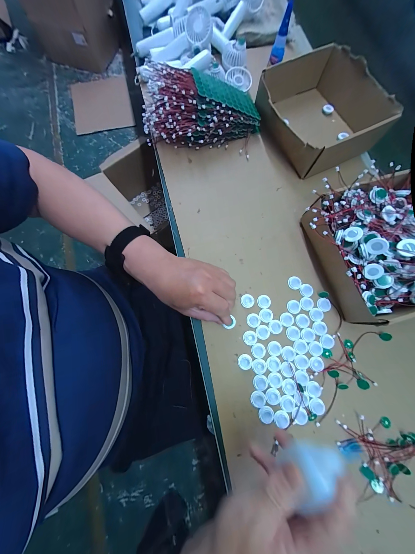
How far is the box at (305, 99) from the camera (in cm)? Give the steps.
Edges: (272, 137), (374, 78)
Physical size ≈ 23.9 cm
Apparent size = √((374 - 272)² + (137 - 78)²) = 118 px
Focal length ≈ 180 px
Depth = focal length × physical size / apparent size = 180 × 23.9 / 118 = 36.5 cm
